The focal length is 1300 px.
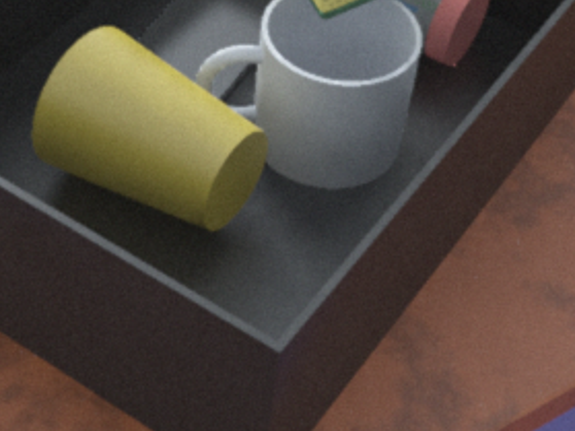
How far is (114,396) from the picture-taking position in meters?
0.65

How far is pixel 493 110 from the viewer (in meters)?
0.67

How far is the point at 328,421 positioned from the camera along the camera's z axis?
0.67 meters

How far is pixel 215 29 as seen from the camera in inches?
33.14

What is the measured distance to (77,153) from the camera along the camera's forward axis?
704mm

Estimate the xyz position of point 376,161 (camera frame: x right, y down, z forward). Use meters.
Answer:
(0.052, -0.031, 0.764)

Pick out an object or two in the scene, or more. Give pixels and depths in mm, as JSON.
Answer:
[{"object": "cup", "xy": [147, 130], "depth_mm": 686}, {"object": "mug", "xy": [322, 112], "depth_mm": 724}]

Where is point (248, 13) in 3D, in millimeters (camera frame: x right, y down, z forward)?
(-26, -133, 856)

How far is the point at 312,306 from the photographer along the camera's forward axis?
56.0 centimetres

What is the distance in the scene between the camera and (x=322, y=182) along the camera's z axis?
0.77 meters

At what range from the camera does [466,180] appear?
2.287 ft
